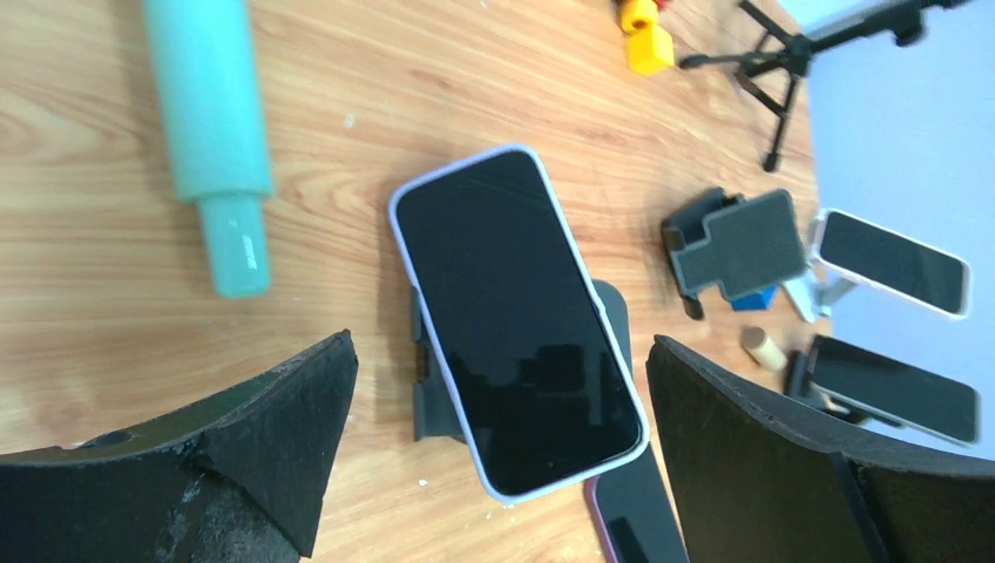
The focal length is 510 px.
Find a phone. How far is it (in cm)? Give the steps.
Pixel: (547, 405)
Endpoints: (454, 163), (575, 480)
Size in pixels = √((575 − 454)² + (480 − 163)²) = 339 px
Physical size ≈ 15.0 cm
Depth = focal length × physical size / size in pixels = 510 × 15.0 / 339 = 22.6 cm
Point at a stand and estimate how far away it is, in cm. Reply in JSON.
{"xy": [792, 59], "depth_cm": 47.2}
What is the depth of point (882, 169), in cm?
68.2
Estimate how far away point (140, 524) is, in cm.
6.0
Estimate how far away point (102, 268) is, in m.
0.169
